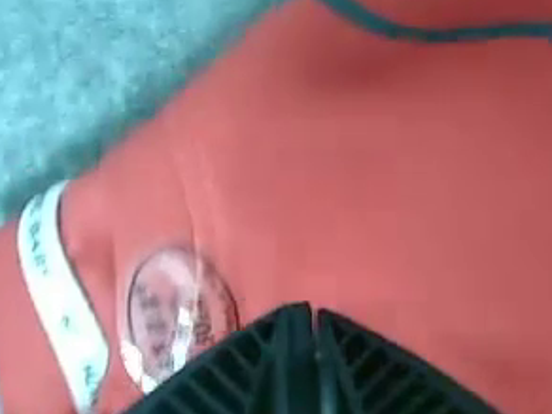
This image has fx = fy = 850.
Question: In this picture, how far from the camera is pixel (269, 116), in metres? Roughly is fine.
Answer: 0.17

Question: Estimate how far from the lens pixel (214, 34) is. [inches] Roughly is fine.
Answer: 7

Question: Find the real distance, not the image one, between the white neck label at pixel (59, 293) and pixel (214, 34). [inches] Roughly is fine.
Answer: 3

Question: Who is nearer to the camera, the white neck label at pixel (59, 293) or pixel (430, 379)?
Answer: pixel (430, 379)

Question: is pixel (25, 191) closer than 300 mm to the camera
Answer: Yes

